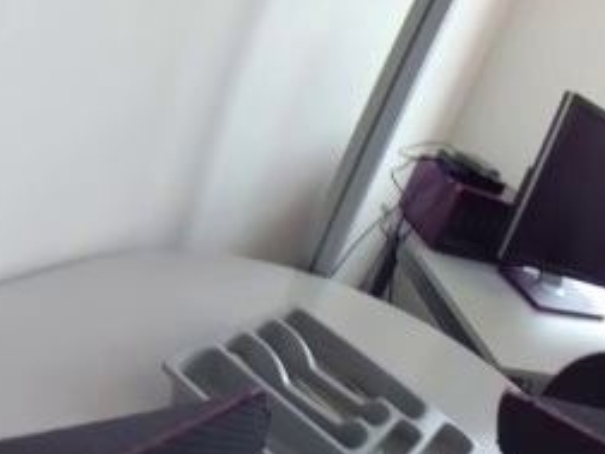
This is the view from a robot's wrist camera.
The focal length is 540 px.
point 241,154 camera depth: 1113 mm
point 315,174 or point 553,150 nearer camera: point 553,150
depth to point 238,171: 1137 mm
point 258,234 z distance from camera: 1338 mm
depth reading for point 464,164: 1445 mm
